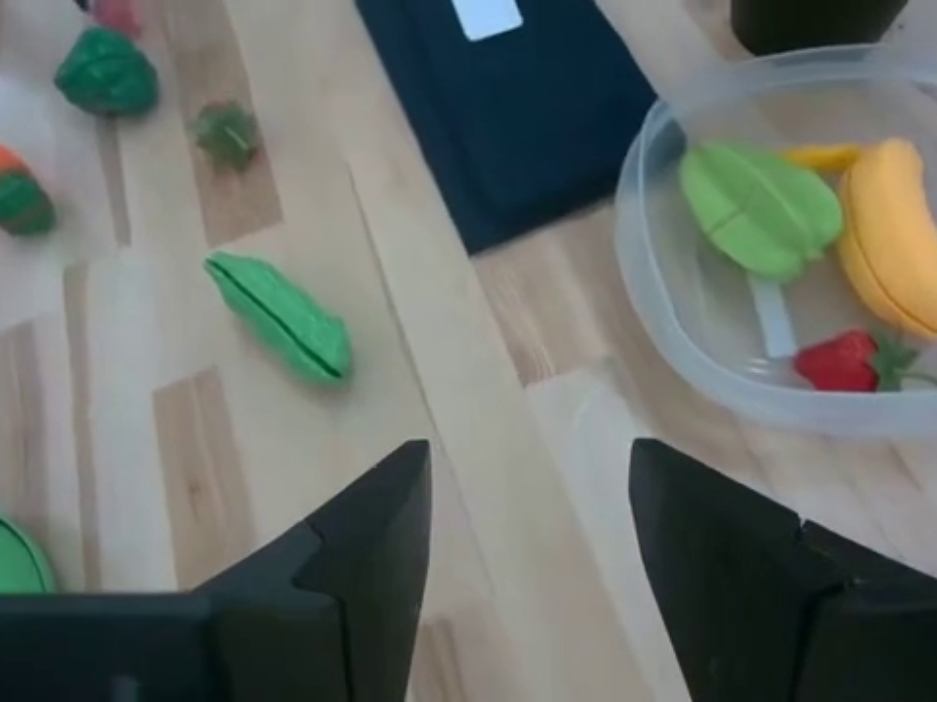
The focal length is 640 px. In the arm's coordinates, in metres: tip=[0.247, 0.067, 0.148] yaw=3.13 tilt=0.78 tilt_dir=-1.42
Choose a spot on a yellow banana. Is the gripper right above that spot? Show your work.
Yellow banana: at (902, 238)
Where the gripper would land: (561, 560)
Gap right in the image ≈ 0.147 m
Gap up in the image ≈ 0.122 m
Image right, in the arm's axes = (cos(yaw), sin(yaw)) = (cos(3.13), sin(3.13)) = (-1.000, 0.012)
Image up, in the arm's axes = (-sin(yaw), cos(yaw)) = (-0.012, -1.000)
Move = gap right × image right + gap up × image up = 0.147 × (-1.000, 0.012) + 0.122 × (-0.012, -1.000) = (-0.148, -0.120) m
New position = tip + move = (0.247, 0.067) + (-0.148, -0.120) = (0.099, -0.053) m
Length of the move = √((-0.148)² + (-0.120)²) = 0.191 m
Lined up (within 0.02 m)? 0.191 ≥ 0.02, so no
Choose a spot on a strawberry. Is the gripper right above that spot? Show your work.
Strawberry: at (846, 361)
Where the gripper would land: (561, 560)
Gap right in the image ≈ 0.115 m
Gap up in the image ≈ 0.070 m
Image right, in the arm's axes = (cos(yaw), sin(yaw)) = (cos(3.13), sin(3.13)) = (-1.000, 0.012)
Image up, in the arm's axes = (-sin(yaw), cos(yaw)) = (-0.012, -1.000)
Move = gap right × image right + gap up × image up = 0.115 × (-1.000, 0.012) + 0.070 × (-0.012, -1.000) = (-0.116, -0.069) m
New position = tip + move = (0.247, 0.067) + (-0.116, -0.069) = (0.131, -0.002) m
Length of the move = √((-0.116)² + (-0.069)²) = 0.135 m
Lined up (within 0.02 m)? 0.135 ≥ 0.02, so no
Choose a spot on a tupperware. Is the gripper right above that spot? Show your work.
Tupperware: at (703, 361)
Where the gripper would land: (561, 560)
Gap right in the image ≈ 0.057 m
Gap up in the image ≈ 0.066 m
Image right, in the arm's axes = (cos(yaw), sin(yaw)) = (cos(3.13), sin(3.13)) = (-1.000, 0.012)
Image up, in the arm's axes = (-sin(yaw), cos(yaw)) = (-0.012, -1.000)
Move = gap right × image right + gap up × image up = 0.057 × (-1.000, 0.012) + 0.066 × (-0.012, -1.000) = (-0.058, -0.065) m
New position = tip + move = (0.247, 0.067) + (-0.058, -0.065) = (0.189, 0.002) m
Length of the move = √((-0.058)² + (-0.065)²) = 0.087 m
Lined up (within 0.02 m)? 0.087 ≥ 0.02, so no
